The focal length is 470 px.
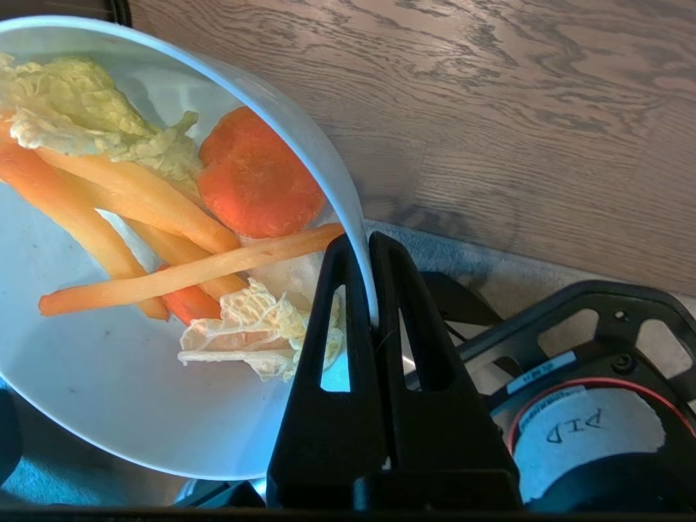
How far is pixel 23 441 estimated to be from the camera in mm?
1079

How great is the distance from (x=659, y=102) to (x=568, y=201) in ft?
0.57

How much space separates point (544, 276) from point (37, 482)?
1.28 m

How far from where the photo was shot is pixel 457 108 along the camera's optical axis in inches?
27.28

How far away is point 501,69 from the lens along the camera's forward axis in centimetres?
66.6

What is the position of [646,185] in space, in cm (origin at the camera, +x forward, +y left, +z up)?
(71.3, -44.7, 11.2)

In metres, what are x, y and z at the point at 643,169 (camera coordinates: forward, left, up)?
(0.703, -0.436, 0.136)

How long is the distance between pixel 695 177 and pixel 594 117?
0.18 meters

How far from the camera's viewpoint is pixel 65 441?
3.483 feet

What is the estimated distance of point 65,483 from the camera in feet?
3.67

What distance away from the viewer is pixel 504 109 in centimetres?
68.7

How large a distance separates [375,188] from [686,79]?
450mm

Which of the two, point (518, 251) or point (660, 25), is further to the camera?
point (518, 251)

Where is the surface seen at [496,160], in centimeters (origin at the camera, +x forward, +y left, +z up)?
(71.8, -22.6, 15.2)

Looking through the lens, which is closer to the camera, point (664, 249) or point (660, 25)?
point (660, 25)

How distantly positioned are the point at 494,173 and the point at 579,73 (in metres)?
0.17

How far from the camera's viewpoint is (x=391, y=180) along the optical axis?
0.74m

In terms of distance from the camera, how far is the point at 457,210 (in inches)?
29.71

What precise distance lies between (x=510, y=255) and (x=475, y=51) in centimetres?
32.0

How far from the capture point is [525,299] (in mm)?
807
